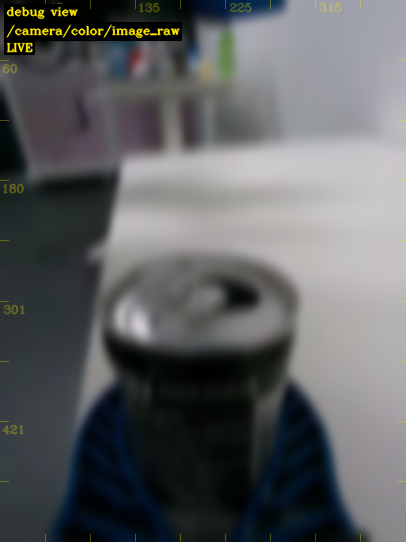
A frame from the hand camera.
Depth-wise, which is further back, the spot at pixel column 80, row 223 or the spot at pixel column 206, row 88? the spot at pixel column 80, row 223
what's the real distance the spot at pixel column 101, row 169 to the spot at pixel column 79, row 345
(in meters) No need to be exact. around 2.2 metres
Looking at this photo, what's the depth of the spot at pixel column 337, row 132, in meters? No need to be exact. around 1.0 metres
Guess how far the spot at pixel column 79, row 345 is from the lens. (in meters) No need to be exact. around 1.4 metres
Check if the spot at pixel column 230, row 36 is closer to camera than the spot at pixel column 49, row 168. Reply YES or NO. YES
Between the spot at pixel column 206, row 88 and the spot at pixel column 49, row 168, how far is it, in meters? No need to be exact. around 2.2 metres
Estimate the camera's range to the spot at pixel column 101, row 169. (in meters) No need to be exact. around 3.1 metres
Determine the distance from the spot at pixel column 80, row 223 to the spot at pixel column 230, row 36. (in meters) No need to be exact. around 1.6 metres
